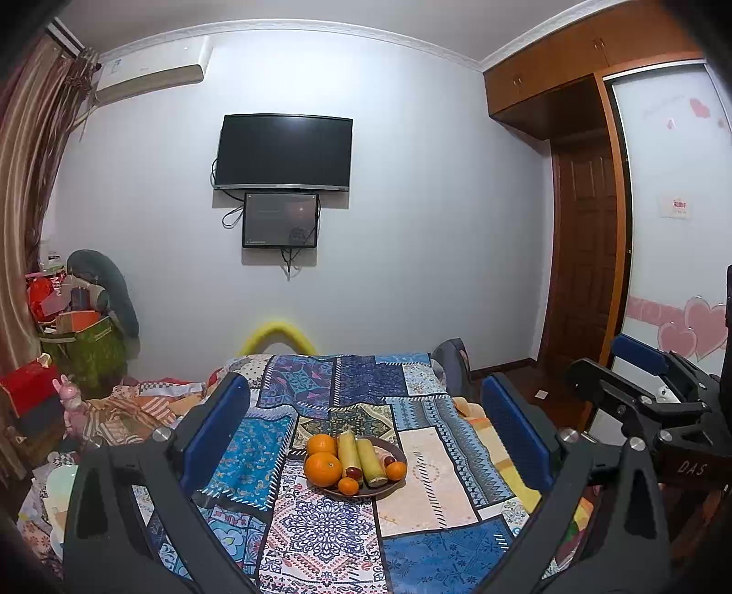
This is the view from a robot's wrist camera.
1. Of pixel (524, 339) and pixel (477, 92), which is a longer way from the camera?
A: pixel (477, 92)
B: pixel (524, 339)
B
2. the depth at pixel (608, 304)?
A: 2.81 m
B: 0.73 m
C: 1.43 m
C
3. Guess how far pixel (513, 162) is from the lens.
A: 1.80 m
B: 0.87 m
C: 1.25 m
A
4. Hey, which is nearer the camera, pixel (562, 288) or pixel (158, 166)?
A: pixel (158, 166)
B: pixel (562, 288)
A
5. Could you estimate how far pixel (245, 80) is from the camera?
A: 2.49 m
B: 1.72 m
C: 0.82 m
D: 1.19 m
D
6. How far apart, point to point, are pixel (513, 162) and pixel (608, 304)?
A: 1.28 m
B: 0.81 m
A
